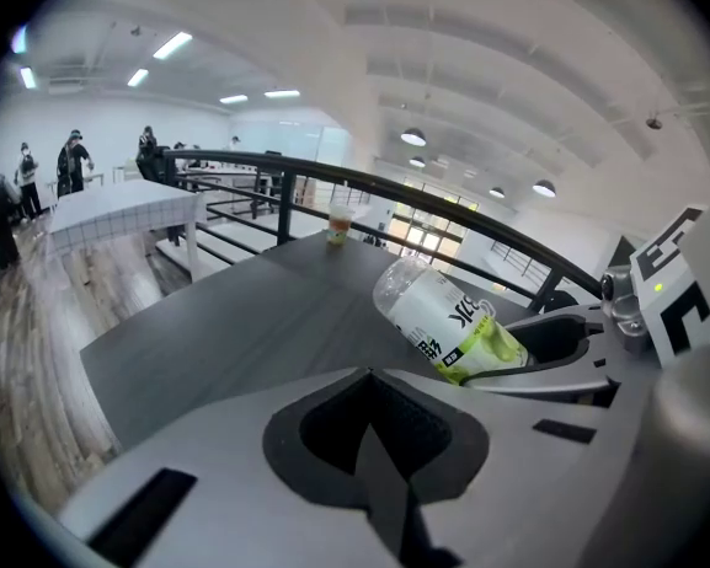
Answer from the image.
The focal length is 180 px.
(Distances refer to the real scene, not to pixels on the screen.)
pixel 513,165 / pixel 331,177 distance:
6950 mm
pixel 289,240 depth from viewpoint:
1047 mm
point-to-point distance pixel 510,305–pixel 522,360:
741 mm
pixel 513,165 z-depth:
4113 mm
